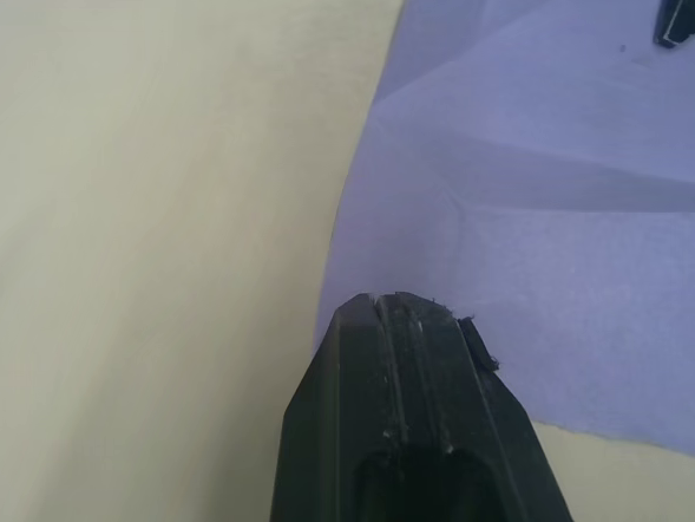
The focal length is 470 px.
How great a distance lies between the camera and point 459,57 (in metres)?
0.127

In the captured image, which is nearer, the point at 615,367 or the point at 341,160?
the point at 615,367

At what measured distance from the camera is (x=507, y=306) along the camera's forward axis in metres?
0.094

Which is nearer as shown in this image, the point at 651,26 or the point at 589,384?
the point at 589,384

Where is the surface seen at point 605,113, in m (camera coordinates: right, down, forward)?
(0.064, -0.036, 0.114)

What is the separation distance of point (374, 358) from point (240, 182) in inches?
2.74

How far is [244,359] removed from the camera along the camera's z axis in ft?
0.318

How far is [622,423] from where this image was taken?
0.082 meters

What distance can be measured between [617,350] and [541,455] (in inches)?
1.54

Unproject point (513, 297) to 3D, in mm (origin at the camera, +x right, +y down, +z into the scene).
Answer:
(34, 7, 94)

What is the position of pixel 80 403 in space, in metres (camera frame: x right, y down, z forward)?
(-0.056, 0.030, 0.096)

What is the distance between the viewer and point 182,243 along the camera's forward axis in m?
0.111

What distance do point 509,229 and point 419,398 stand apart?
53mm

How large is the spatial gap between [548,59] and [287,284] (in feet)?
0.299

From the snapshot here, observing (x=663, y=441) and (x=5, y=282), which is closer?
(x=663, y=441)

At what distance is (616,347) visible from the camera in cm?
8.7

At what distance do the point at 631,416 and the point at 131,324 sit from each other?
0.339 ft

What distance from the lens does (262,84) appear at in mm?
135

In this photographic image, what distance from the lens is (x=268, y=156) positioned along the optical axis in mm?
121

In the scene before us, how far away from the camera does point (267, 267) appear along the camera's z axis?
10.7cm

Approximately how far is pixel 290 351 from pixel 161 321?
3.1 centimetres
